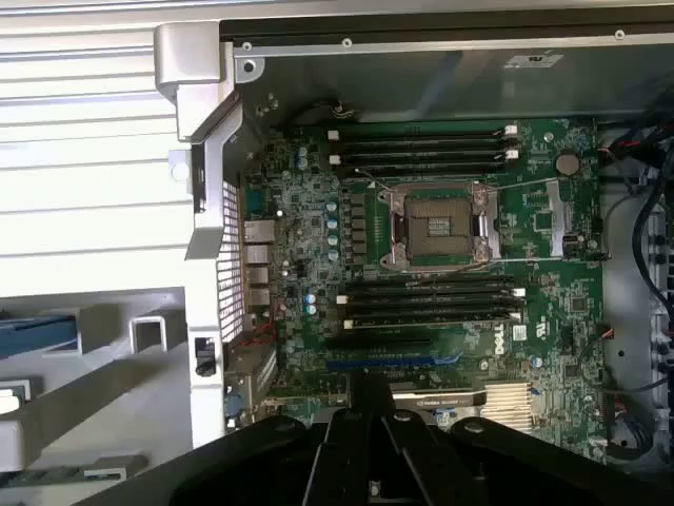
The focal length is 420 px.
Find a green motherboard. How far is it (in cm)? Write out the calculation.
Location: (434, 258)
Endpoints: (250, 291), (602, 289)
Size in pixels = √((602 − 250)² + (291 − 289)²) = 352 px
Physical size ≈ 30.5 cm
Distance from the camera = focal length × physical size ÷ size in pixels = 420 × 30.5 ÷ 352 = 36.4 cm
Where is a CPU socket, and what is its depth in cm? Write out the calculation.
Location: (443, 231)
Endpoints: (391, 228), (494, 225)
Size in pixels = √((494 − 391)² + (228 − 225)²) = 103 px
Physical size ≈ 8.7 cm
Distance from the camera = focal length × physical size ÷ size in pixels = 420 × 8.7 ÷ 103 = 35.5 cm
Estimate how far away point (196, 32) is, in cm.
20.6
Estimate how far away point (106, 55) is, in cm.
37.3
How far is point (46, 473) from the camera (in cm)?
36.5
